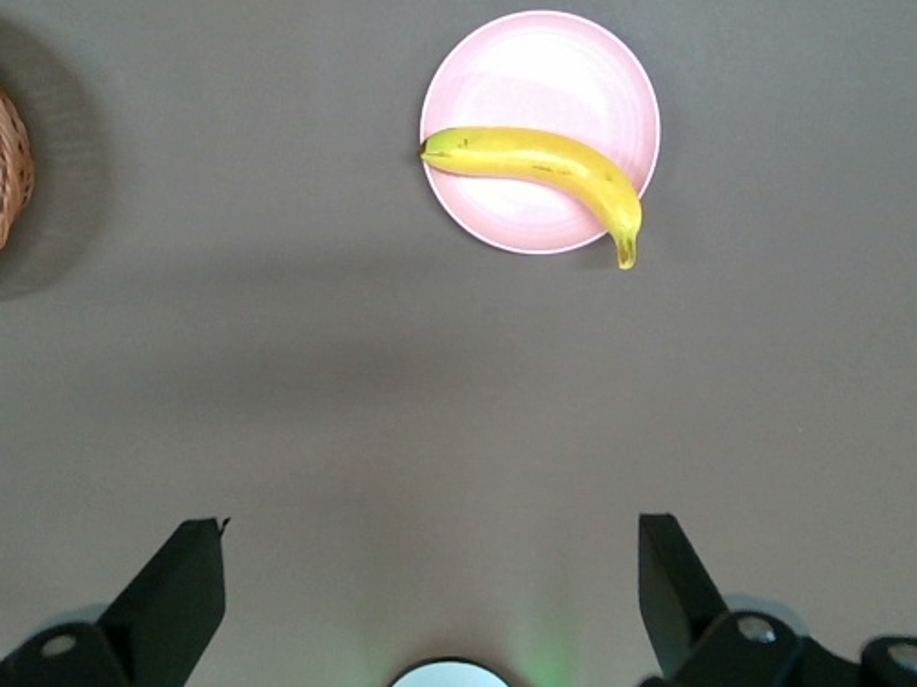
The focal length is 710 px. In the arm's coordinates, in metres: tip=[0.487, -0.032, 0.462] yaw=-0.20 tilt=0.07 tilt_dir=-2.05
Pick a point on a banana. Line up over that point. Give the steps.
Banana: at (548, 161)
Where the gripper would land: (469, 243)
Error right in the image ≈ 0.066 m
Error up in the image ≈ 0.072 m
Image right, in the arm's axes = (cos(yaw), sin(yaw)) = (cos(-0.20), sin(-0.20)) = (0.980, -0.199)
Image up, in the arm's axes = (-sin(yaw), cos(yaw)) = (0.199, 0.980)
Move = error right × image right + error up × image up = 0.066 × (0.980, -0.199) + 0.072 × (0.199, 0.980) = (0.079, 0.057) m
New position = tip + move = (0.487, -0.032) + (0.079, 0.057) = (0.566, 0.025) m
Distance to move = √(0.079² + 0.057²) = 0.097 m
Lined up to begin with (within 0.02 m)? 0.097 ≥ 0.02, so no
